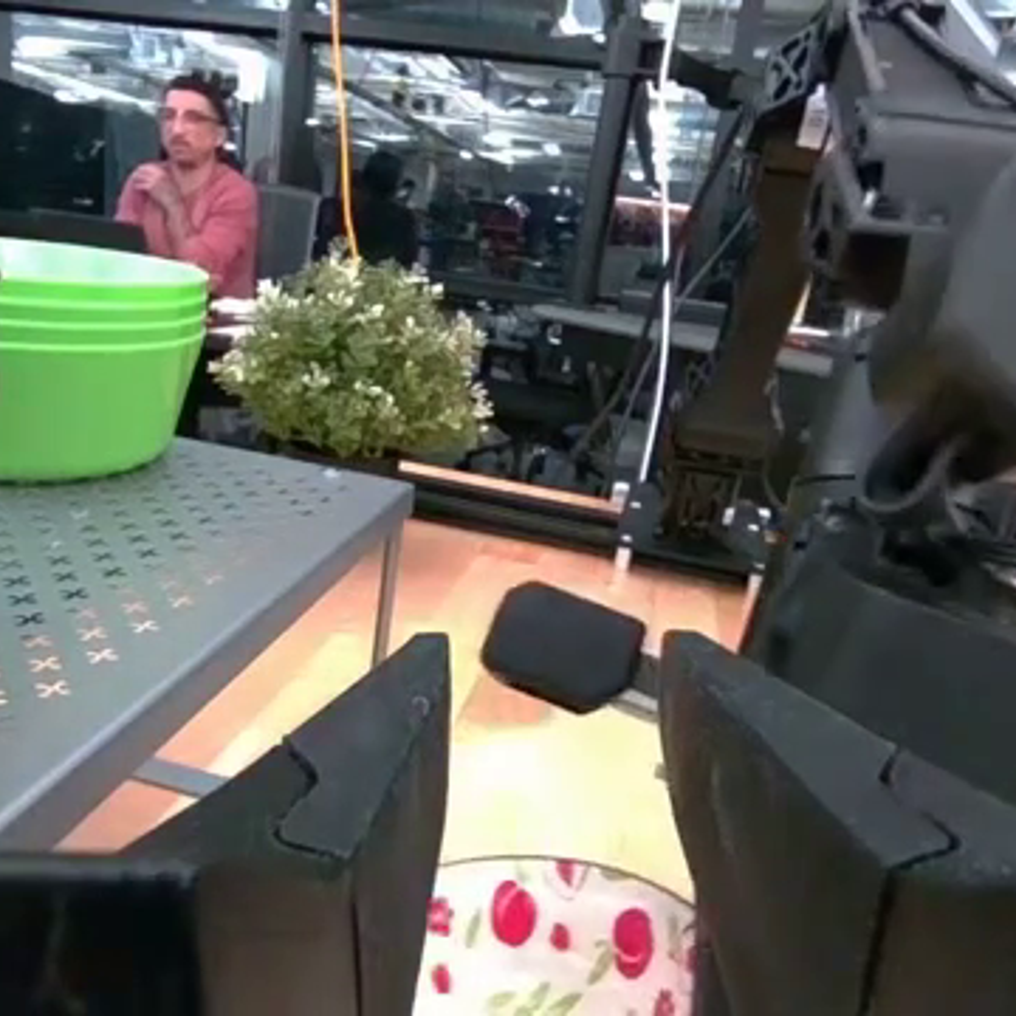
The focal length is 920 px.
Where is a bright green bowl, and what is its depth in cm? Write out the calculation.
Location: (83, 413)
Endpoints: (80, 347), (86, 477)
Apparent size = √((86 − 80)² + (477 − 347)²) = 130 px
Actual size ≈ 4.2 cm
Distance from the camera = focal length × actual size / apparent size = 920 × 4.2 / 130 = 29.7 cm
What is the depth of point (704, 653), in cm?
9.7
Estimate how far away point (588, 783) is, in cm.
43.7
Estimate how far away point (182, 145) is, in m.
2.338
